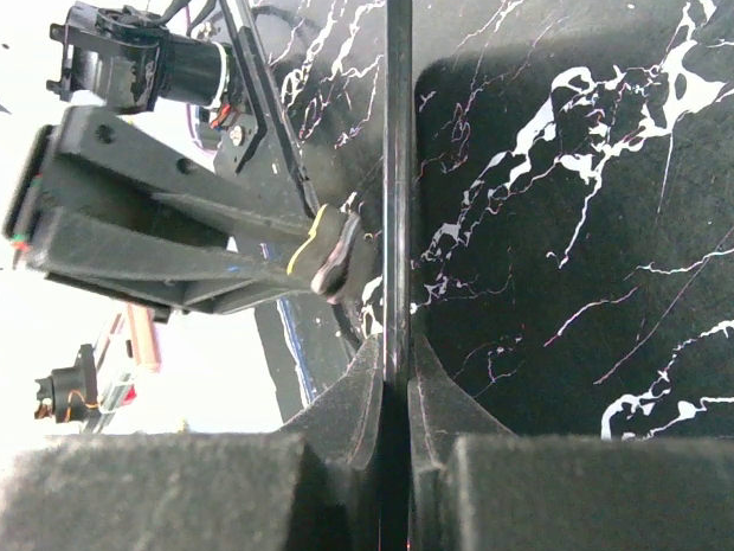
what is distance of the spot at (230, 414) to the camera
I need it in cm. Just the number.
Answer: 55.8
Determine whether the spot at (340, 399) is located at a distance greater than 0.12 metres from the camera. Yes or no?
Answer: no
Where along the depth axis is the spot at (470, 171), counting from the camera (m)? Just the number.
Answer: 0.279
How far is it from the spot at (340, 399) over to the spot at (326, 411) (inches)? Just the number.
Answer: 0.2
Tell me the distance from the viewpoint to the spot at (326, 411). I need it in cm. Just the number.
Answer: 8.9
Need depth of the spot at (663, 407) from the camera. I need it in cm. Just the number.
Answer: 19.9
